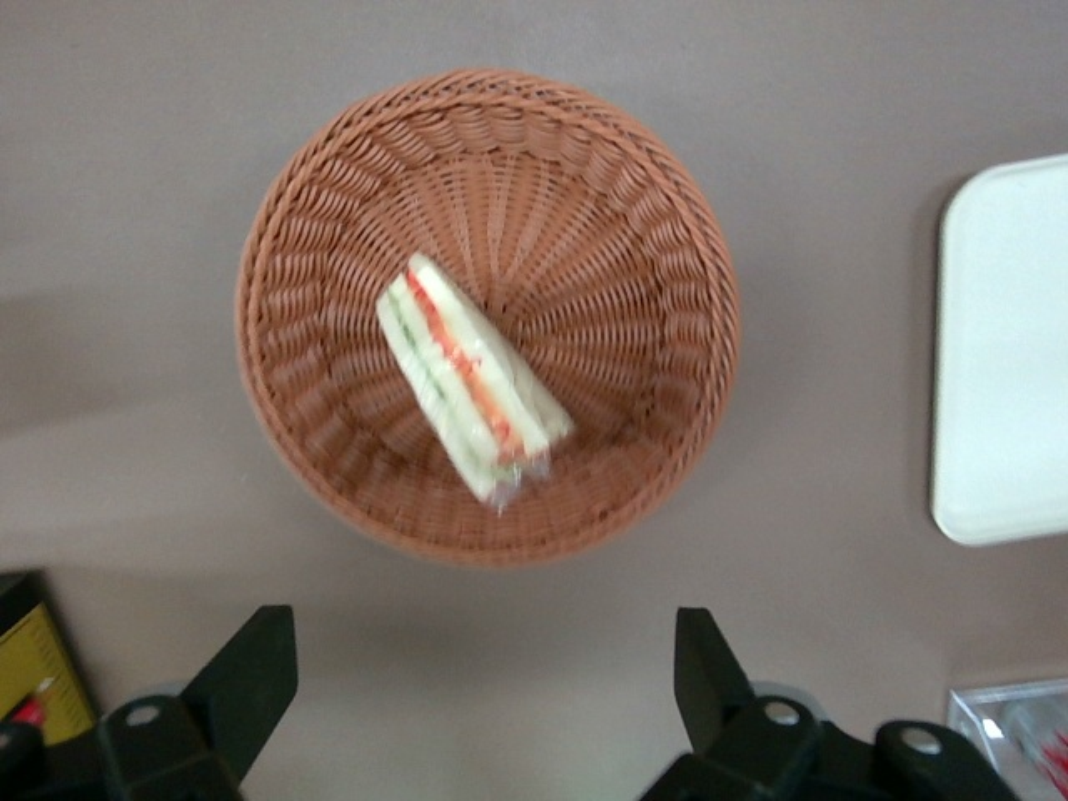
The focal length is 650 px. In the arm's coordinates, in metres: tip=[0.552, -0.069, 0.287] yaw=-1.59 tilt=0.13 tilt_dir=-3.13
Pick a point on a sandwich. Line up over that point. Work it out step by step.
Sandwich: pixel (468, 377)
Spot straight below the gripper: (510, 415)
Gap right in the picture ~ -0.023 m
Gap up in the picture ~ 0.014 m
Picture right, in the arm's axes = (cos(yaw), sin(yaw)) = (cos(-1.59), sin(-1.59)) = (-0.019, -1.000)
Picture up, in the arm's axes = (-sin(yaw), cos(yaw)) = (1.000, -0.019)
Move = gap right * picture right + gap up * picture up = -0.023 * (-0.019, -1.000) + 0.014 * (1.000, -0.019) = (0.014, 0.023) m
Target = tip + move = (0.552, -0.069) + (0.014, 0.023) = (0.566, -0.046) m
Distance to move = sqrt(0.014**2 + 0.023**2) = 0.027 m
Already lined up (within 0.02 m)? 0.027 >= 0.02, so no
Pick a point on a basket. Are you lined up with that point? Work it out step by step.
Basket: pixel (301, 434)
Spot straight below the gripper: (510, 415)
Gap right in the picture ~ -0.132 m
Gap up in the picture ~ -0.034 m
Picture right, in the arm's axes = (cos(yaw), sin(yaw)) = (cos(-1.59), sin(-1.59)) = (-0.019, -1.000)
Picture up, in the arm's axes = (-sin(yaw), cos(yaw)) = (1.000, -0.019)
Move = gap right * picture right + gap up * picture up = -0.132 * (-0.019, -1.000) + (-0.034) * (1.000, -0.019) = (-0.031, 0.133) m
Target = tip + move = (0.552, -0.069) + (-0.031, 0.133) = (0.521, 0.064) m
Distance to move = sqrt((-0.031)**2 + 0.133**2) = 0.137 m
Lined up (within 0.02 m)? 0.137 >= 0.02, so no
